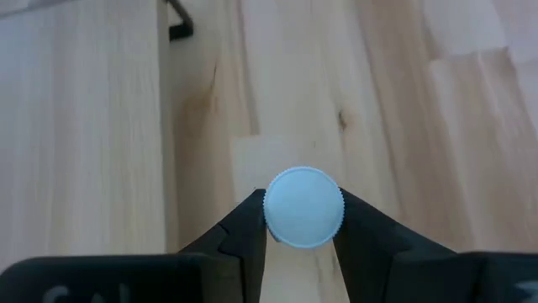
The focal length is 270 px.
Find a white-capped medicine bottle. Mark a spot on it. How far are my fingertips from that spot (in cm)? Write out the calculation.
Where the fingertips would meet: at (296, 201), depth ≈ 11.0 cm
White-capped medicine bottle: at (303, 207), depth ≈ 8.9 cm
Ahead = object depth - fingertip depth = 8.9 - 11.0 = -2.1 cm
Right of the fingertips ≈ 0.0 cm
Down from the fingertips ≈ -0.2 cm
Distance = √(ahead² + right² + down²) = √((-2.1)² + 0.0² + (-0.2)²) = 2.1 cm
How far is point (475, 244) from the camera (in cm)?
14.6
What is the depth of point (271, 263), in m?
0.163
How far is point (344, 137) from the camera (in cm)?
16.8
